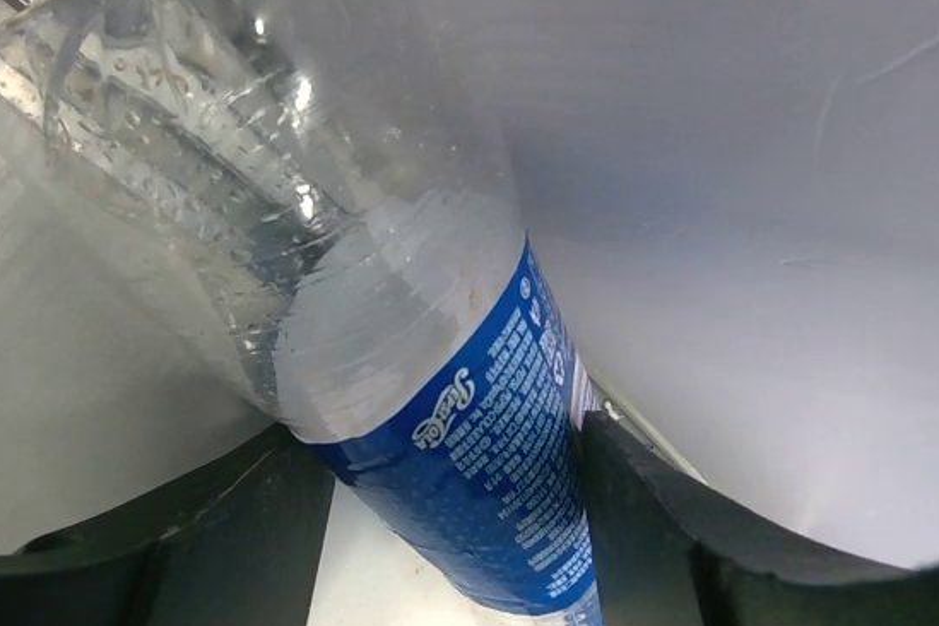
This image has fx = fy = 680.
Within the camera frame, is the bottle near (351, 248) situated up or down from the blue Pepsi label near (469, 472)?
up
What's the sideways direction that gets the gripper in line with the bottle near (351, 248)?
left
